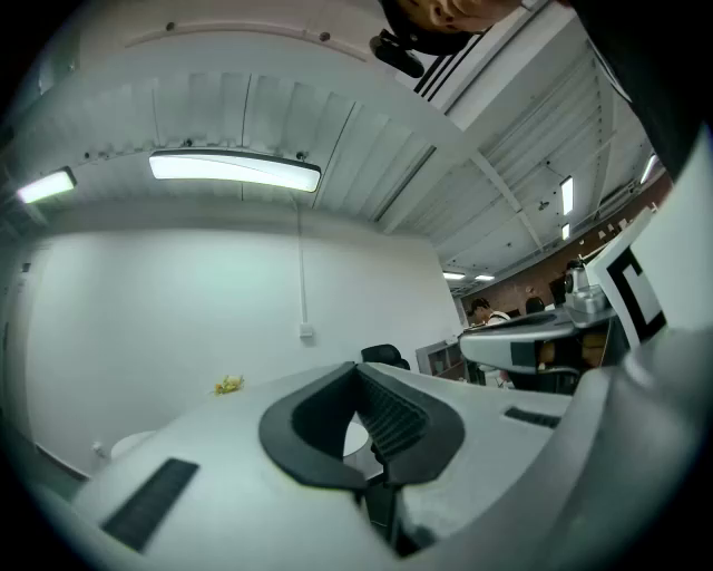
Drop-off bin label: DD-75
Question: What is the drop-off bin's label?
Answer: The drop-off bin's label is DD-75.

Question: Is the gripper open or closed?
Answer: The gripper's fingers look closed, with their tips meeting.

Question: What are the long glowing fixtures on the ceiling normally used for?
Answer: Lighting the room.

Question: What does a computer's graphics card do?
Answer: It processes and renders images for display on a screen.

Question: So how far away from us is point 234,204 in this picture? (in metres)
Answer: 1.41

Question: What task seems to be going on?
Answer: No clear task is visible; the gripper is empty and not handling anything.

